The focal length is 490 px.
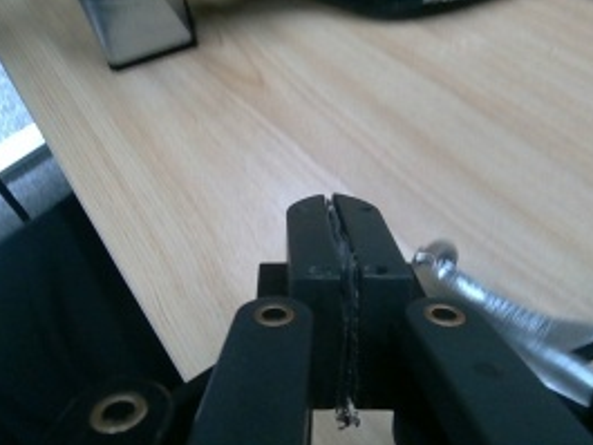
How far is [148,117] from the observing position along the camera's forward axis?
9.05 inches

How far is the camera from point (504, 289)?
6.45 inches

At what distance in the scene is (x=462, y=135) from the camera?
198 millimetres

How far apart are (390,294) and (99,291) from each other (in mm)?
229

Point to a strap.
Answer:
(497, 318)

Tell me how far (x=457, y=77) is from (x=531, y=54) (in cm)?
3.5

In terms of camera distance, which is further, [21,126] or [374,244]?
[21,126]

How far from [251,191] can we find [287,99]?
0.171ft

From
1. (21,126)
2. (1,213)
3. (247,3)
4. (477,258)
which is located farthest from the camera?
(21,126)

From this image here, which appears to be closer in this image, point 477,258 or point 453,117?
point 477,258

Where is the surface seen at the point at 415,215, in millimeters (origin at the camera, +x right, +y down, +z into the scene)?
(44, -3, 182)

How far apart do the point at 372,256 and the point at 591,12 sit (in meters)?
0.216

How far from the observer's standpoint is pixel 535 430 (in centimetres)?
5.0

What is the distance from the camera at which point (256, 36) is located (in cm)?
25.0

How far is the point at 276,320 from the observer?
0.231 ft

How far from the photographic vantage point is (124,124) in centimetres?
23.0

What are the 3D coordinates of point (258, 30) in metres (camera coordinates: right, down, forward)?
(-0.020, -0.101, 0.252)

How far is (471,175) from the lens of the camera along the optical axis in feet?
0.617
